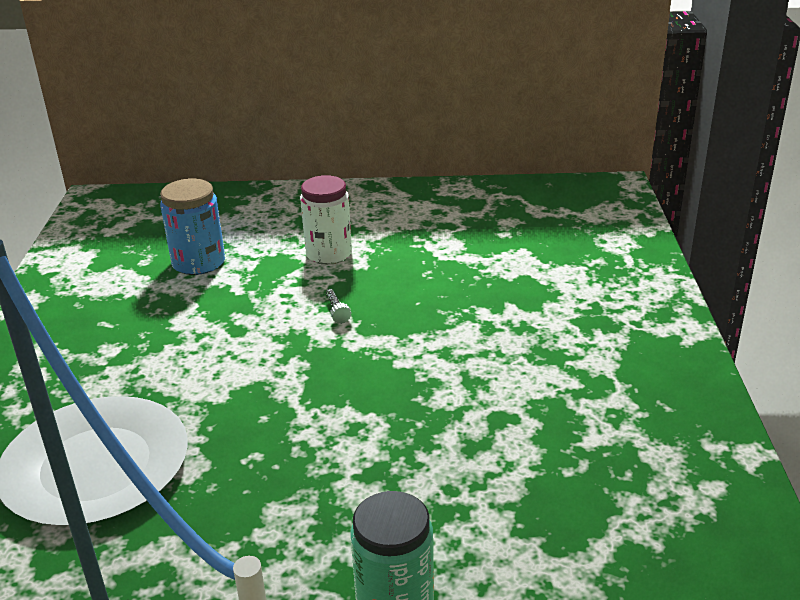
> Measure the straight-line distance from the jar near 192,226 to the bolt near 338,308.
0.27 m.
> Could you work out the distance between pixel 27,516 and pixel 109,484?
0.09 m.
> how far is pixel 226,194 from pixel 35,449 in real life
0.69 m.
